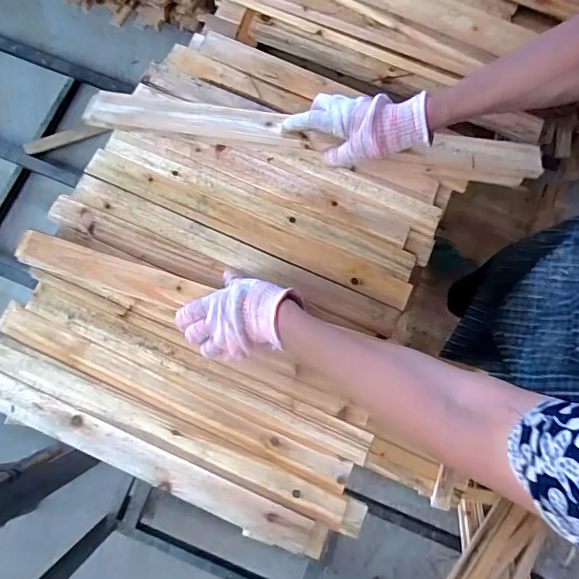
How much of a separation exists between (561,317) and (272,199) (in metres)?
0.441

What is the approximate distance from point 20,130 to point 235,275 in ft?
6.599

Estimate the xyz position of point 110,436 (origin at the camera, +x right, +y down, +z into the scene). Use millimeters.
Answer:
(-232, 189, 550)

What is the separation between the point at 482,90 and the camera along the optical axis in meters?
0.430

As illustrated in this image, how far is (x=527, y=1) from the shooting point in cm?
56.8

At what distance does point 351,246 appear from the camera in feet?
1.977

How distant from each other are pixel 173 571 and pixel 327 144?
1838 mm

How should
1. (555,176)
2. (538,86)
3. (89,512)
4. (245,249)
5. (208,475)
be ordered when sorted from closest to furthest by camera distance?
(538,86), (208,475), (245,249), (555,176), (89,512)

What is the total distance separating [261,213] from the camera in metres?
0.606

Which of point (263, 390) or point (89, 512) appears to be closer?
point (263, 390)

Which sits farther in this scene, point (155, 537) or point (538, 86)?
point (155, 537)

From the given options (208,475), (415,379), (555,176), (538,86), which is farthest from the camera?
(555,176)

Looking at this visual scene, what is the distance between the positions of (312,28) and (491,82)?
35.6 centimetres

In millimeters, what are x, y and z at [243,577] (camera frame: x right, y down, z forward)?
(-166, 1032, 1550)

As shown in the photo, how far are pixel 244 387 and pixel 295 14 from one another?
57.8 cm

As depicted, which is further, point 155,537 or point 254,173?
point 155,537

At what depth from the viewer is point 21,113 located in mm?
1965

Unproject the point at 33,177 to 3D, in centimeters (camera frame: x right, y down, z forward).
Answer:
(-112.3, -49.3, 181.0)

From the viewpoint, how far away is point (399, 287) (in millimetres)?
595

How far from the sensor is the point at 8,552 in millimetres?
1635

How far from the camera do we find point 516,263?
0.764 m

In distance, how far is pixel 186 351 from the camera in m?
0.567

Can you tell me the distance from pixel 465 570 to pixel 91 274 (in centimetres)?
157.1
